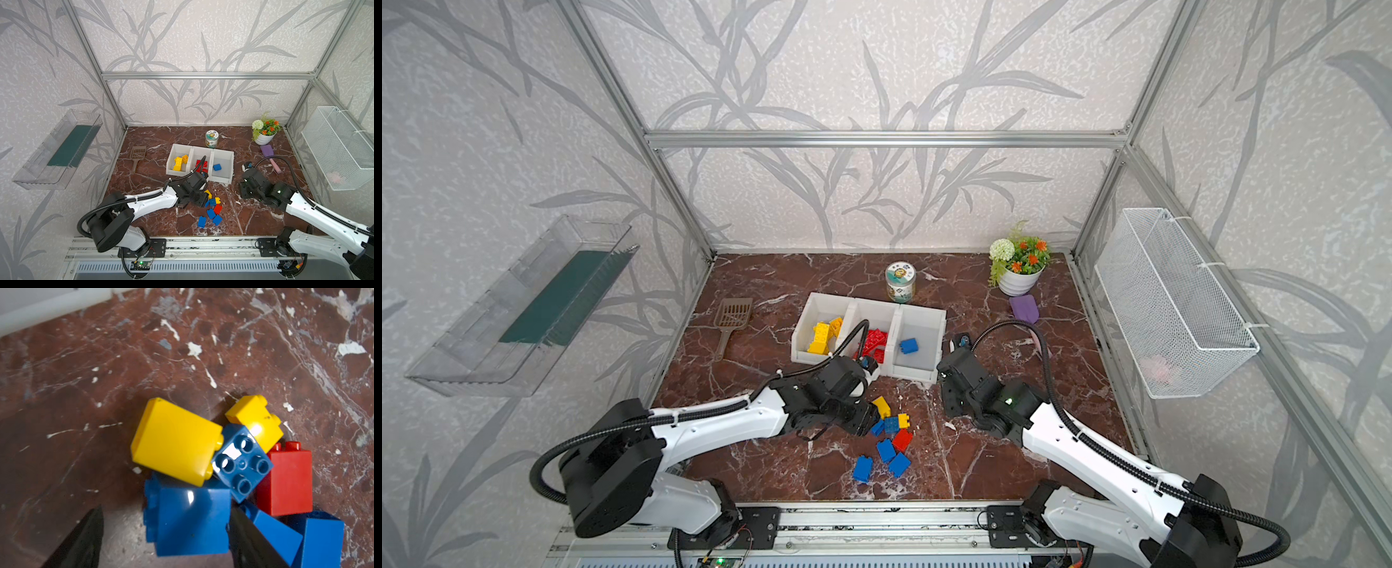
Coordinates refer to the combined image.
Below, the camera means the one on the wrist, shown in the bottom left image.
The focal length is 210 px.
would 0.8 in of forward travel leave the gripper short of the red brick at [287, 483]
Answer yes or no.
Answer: Yes
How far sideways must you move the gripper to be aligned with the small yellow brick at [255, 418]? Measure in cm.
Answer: Right 5.7 cm
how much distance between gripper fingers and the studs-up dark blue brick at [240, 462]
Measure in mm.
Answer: 58 mm
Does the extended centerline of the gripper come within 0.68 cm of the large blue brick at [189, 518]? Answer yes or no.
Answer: No
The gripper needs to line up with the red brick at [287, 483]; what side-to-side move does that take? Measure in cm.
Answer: Right 8.0 cm
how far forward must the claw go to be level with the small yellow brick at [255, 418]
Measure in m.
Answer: 0.053 m
